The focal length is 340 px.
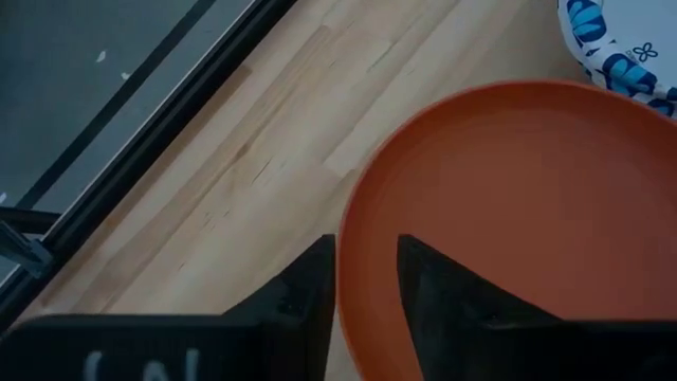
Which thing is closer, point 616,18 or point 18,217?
point 616,18

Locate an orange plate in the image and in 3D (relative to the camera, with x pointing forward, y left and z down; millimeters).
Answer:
(508,212), at (195, -96, 10)

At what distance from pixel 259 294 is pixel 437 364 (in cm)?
4.2

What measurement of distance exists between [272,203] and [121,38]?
5.396 ft

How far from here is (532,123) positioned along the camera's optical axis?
0.189 metres

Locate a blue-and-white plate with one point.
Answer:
(624, 42)

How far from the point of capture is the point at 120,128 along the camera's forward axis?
138.4 cm

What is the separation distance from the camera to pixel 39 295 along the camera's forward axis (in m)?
0.316

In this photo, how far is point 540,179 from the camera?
19.2cm

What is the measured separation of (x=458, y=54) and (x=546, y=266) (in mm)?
193

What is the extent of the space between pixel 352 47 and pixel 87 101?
62.58 inches

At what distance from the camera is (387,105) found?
0.297 meters

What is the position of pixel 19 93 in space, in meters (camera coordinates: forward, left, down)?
(1.514, 1.434, -0.447)

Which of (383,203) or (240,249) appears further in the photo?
(240,249)

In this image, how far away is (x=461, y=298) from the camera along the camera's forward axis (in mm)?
65

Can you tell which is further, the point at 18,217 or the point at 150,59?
the point at 150,59

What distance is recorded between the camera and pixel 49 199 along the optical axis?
1.376 m

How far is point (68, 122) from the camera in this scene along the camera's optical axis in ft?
4.710

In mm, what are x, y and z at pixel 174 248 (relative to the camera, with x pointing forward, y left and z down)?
(303, 148, 48)
